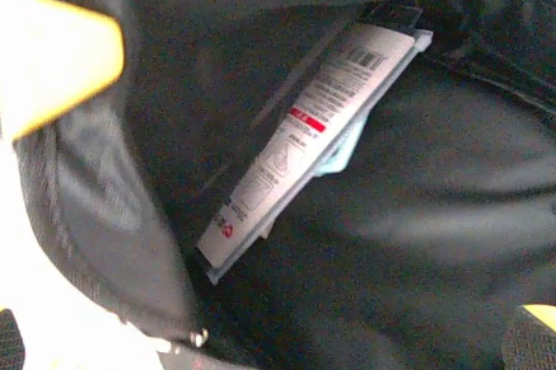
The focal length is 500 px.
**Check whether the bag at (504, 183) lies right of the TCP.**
yep

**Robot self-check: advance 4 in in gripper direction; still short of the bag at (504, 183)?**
yep

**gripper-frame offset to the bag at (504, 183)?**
6.2 in to the right / 3.6 in down / 8.4 in forward

